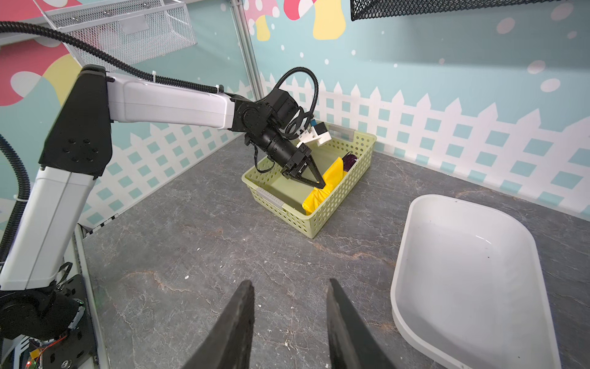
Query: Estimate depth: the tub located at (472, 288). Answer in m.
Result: Roughly 0.328 metres
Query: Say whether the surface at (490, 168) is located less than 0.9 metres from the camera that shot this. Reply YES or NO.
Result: YES
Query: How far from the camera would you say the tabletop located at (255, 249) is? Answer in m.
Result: Roughly 0.444 metres
